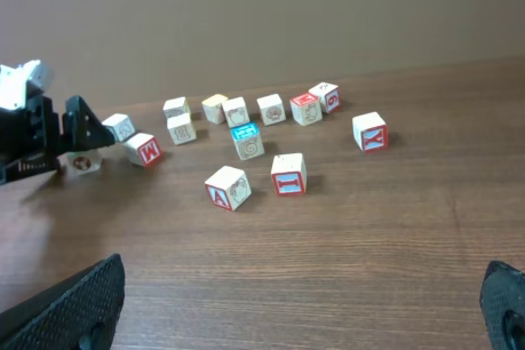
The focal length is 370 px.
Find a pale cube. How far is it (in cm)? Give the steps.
Position in the image: (368, 125)
Opposite edges: (366, 115), (374, 150)
Span in pixels = √((374 − 366)² + (150 − 115)²) = 36 px
Real span ≈ 4.0 cm
Distance from the camera = focal length × real span / span in pixels = 370 × 4.0 / 36 = 41.1 cm
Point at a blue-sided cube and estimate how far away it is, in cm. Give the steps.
Position in the image: (246, 134)
Opposite edges: (242, 124), (253, 157)
Span in pixels = √((253 − 242)² + (157 − 124)²) = 35 px
Real span ≈ 4.1 cm
Distance from the camera = focal length × real span / span in pixels = 370 × 4.1 / 35 = 43.3 cm
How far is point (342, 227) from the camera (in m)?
0.325
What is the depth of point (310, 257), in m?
0.303
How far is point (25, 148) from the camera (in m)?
0.393
